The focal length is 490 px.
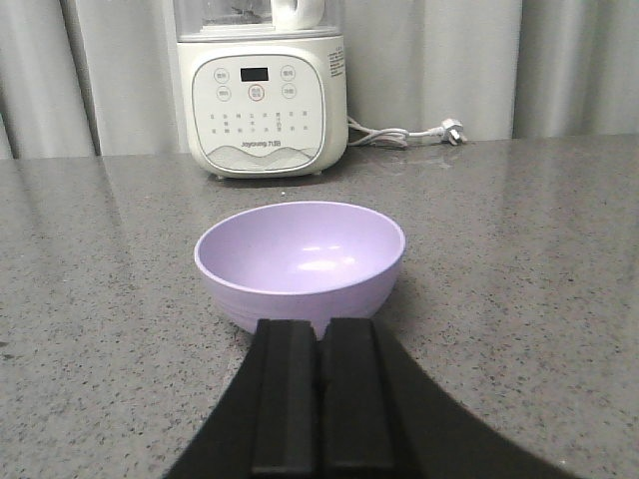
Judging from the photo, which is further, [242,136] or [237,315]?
[242,136]

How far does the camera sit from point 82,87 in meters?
0.754

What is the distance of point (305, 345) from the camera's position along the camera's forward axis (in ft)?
0.322

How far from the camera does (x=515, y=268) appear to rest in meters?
0.387

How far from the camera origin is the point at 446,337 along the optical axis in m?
0.311

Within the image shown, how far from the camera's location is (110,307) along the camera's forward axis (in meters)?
0.365

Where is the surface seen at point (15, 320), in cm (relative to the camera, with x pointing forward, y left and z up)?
(35.5, 21.7, -7.0)

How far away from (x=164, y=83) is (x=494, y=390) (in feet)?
2.148

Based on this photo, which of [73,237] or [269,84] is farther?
[269,84]

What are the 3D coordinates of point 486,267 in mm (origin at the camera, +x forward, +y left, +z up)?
(391, -130, -36)

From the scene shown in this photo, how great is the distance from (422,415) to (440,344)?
0.241 meters

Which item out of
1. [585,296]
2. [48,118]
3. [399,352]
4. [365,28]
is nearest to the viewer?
[399,352]

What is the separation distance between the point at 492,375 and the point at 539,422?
0.119 feet

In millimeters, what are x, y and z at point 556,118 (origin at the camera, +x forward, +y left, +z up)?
(748, -351, 156)

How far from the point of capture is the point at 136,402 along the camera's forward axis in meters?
0.273

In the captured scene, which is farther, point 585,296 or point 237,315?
point 585,296

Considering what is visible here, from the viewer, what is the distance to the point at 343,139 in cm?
61.8

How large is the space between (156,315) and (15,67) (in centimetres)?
60.6

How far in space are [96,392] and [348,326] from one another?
0.232m

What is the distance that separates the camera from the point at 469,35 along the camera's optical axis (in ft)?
2.327

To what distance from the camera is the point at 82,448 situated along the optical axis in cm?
24.5

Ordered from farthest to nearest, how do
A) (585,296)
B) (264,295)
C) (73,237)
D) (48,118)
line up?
1. (48,118)
2. (73,237)
3. (585,296)
4. (264,295)

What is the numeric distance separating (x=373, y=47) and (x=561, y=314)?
1.646 ft
